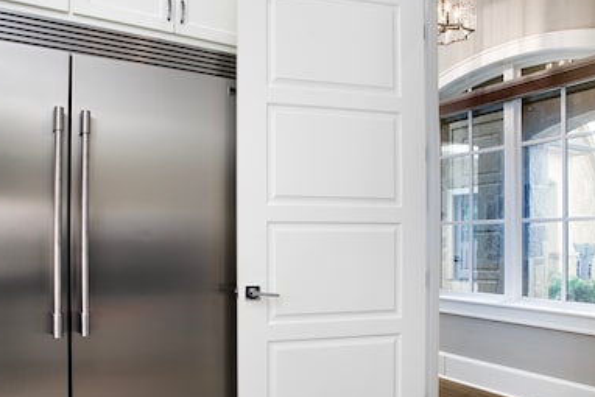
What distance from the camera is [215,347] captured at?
223cm

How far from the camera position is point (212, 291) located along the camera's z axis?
2239mm

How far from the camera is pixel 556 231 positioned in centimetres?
355

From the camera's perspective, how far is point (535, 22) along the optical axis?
351 centimetres

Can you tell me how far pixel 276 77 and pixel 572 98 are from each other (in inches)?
88.3

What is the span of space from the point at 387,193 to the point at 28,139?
1470 millimetres

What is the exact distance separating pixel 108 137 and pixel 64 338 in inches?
30.8

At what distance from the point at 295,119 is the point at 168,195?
0.62 m

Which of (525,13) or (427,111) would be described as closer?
(427,111)

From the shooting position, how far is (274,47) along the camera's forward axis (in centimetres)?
228

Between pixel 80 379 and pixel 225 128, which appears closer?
pixel 80 379

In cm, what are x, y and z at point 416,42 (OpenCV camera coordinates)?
(54, -70, 250)

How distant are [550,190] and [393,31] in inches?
72.2

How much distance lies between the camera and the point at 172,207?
2.16 meters

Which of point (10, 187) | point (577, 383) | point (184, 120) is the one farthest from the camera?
point (577, 383)

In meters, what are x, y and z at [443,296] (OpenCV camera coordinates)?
(1.14, 0.78, 4.13)

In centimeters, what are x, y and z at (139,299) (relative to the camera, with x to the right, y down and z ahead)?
(-63, 41, 206)

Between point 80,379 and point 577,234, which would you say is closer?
point 80,379

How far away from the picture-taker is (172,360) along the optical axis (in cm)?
211

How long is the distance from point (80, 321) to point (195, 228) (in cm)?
59

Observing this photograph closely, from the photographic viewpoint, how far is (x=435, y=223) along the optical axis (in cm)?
256

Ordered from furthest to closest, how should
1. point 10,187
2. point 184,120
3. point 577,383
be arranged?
point 577,383
point 184,120
point 10,187

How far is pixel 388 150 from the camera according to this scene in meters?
2.40
